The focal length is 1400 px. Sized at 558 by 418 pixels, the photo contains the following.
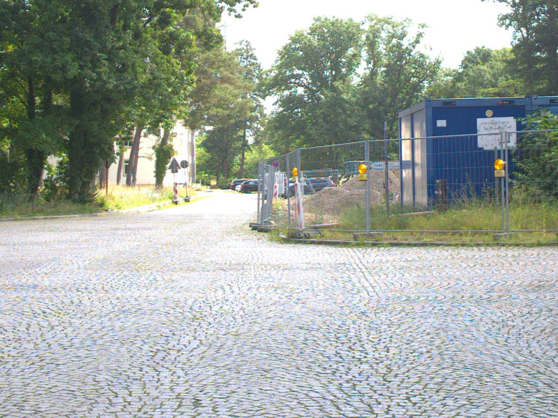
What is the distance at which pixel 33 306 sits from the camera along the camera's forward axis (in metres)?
15.9

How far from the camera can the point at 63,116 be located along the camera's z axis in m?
63.9

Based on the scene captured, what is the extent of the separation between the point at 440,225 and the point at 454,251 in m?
4.43

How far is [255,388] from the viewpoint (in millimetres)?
9861

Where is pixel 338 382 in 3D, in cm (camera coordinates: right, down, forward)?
(43, 126, 1021)

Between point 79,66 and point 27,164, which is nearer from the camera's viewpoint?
point 79,66

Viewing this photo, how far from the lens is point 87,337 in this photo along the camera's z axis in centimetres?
1285

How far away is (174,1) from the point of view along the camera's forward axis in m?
66.8

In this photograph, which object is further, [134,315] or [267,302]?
[267,302]

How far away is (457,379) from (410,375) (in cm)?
41

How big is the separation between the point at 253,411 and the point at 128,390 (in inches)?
46.7

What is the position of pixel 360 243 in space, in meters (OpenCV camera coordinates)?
(1.64, 0.68, 28.12)

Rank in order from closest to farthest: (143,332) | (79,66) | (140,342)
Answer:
(140,342), (143,332), (79,66)

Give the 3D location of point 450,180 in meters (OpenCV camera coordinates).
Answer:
(3.82, -0.63, 31.32)

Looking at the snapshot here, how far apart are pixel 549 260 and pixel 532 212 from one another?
19.7ft

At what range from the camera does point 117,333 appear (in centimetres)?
1334

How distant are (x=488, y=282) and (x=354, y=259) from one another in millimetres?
5027

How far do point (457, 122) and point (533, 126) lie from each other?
1728mm

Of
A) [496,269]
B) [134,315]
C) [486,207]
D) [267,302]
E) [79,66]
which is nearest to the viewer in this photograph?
[134,315]

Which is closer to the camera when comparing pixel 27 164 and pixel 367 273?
pixel 367 273

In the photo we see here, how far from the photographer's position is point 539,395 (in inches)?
386

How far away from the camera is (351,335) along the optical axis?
1310 centimetres

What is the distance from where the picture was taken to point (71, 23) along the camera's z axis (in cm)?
6325
